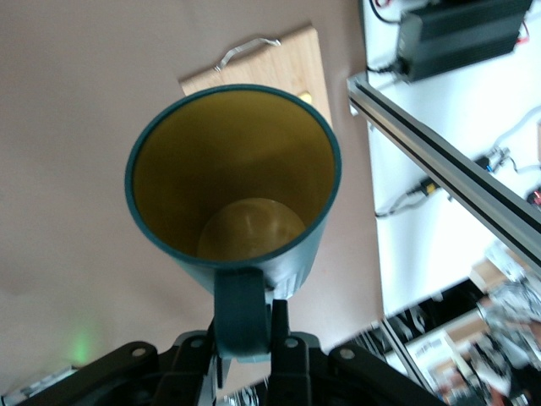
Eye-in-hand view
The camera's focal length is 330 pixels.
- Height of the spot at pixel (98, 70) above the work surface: 0.0 inches
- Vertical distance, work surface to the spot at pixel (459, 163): 11.3 inches
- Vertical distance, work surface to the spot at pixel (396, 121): 6.0 inches
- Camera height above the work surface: 21.5 inches
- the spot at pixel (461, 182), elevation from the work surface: 12.4 inches
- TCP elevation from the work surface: 18.5 inches
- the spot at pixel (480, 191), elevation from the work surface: 13.3 inches
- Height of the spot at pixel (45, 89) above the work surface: 0.0 inches
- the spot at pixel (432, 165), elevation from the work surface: 10.2 inches
